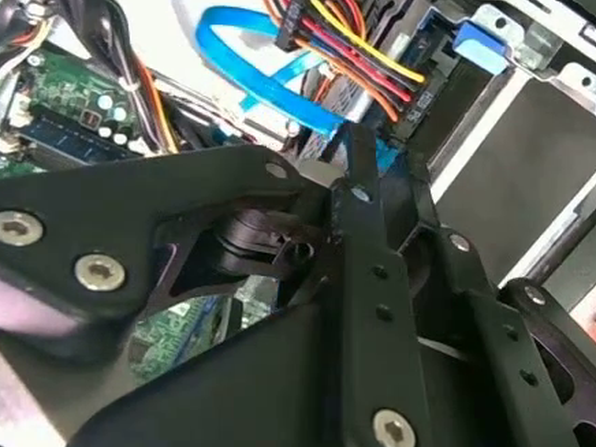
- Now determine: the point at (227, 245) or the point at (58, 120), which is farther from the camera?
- the point at (58, 120)
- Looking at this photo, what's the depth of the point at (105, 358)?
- 7.2 centimeters
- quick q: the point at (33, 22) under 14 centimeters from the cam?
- no
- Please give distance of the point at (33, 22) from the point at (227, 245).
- 23.6 centimeters
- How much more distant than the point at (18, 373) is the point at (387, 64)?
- 10.1 centimeters
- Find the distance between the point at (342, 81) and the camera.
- 23.3 centimeters
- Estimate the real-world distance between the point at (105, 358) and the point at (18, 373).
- 1.0 centimeters
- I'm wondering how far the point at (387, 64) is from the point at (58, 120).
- 22.8 centimeters
